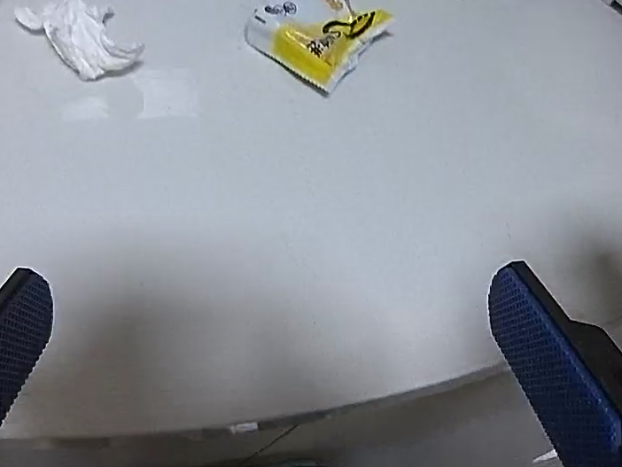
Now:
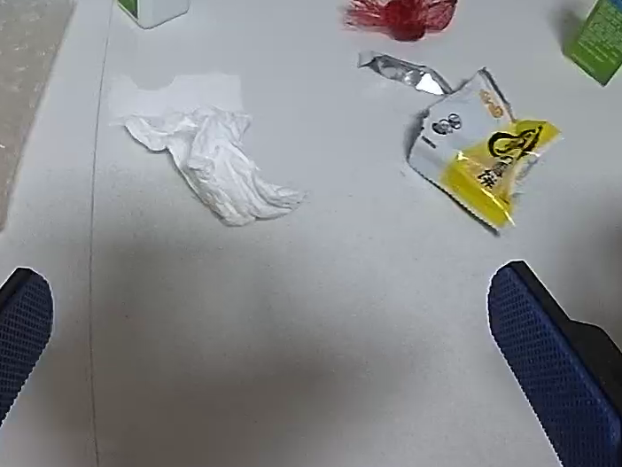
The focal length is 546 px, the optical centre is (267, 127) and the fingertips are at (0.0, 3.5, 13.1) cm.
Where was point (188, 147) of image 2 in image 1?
[56, 23]
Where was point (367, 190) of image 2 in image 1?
[206, 60]
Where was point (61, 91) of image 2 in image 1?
out of view
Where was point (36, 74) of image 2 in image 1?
out of view
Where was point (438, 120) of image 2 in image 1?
[272, 5]
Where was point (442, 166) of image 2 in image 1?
[271, 37]
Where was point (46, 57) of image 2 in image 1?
out of view
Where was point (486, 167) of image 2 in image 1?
[313, 38]
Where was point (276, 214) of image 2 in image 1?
[119, 68]
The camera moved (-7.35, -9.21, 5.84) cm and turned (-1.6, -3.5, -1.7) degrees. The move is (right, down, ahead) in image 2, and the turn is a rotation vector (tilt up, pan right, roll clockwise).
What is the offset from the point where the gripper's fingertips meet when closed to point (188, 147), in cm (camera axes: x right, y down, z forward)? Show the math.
In image 1: (56, 23)
Lens distortion: large, but it mostly cancels out here
With the camera's turn undone = (56, 23) rotated by (1.6, 3.5, 1.7) degrees = (96, 4)
Parallax in y = 4 − 147 = -143 px
Pixels from centre = 4 − 127 = -123 px
Depth = (focal length × move down − pixels from centre × move ahead) / parallax = (546 × (-9.21) − (-123) × 5.84) / (-143) = (-5028.66 − (-718.32)) / (-143) = -4310.34 / (-143) = 30.1 cm
Right of the camera = (x − centre x) × depth / focal length = (188 − 267) × 30.1 / 546 = -4.4 cm
Down from the camera = (y − centre y) × depth / focal length = (147 − 127) × 30.1 / 546 = 1.1 cm
Offset = (right, down, depth) − fingertips = (-4.4, 1.1, 30.1) − (0.0, 3.5, 13.1) = (-4.4, -2.4, 17.0) cm
Between the fingers? no
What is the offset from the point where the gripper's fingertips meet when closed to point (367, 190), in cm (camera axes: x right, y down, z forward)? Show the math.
In image 1: (206, 60)
Lens distortion: small
With the camera's turn undone = (206, 60) rotated by (1.6, 3.5, 1.7) degrees = (242, 44)
Parallax in y = 44 − 190 = -146 px
Pixels from centre = 44 − 127 = -83 px
Depth = (focal length × move down − pixels from centre × move ahead) / parallax = (546 × (-9.21) − (-83) × 5.84) / (-146) = (-5028.66 − (-484.72)) / (-146) = -4543.94 / (-146) = 31.1 cm
Right of the camera ≈ 5.8 cm
Down from the camera ≈ 3.7 cm
Offset = (right, down, depth) − fingertips = (5.8, 3.7, 31.1) − (0.0, 3.5, 13.1) = (5.8, 0.2, 18.0) cm
Between the fingers? no
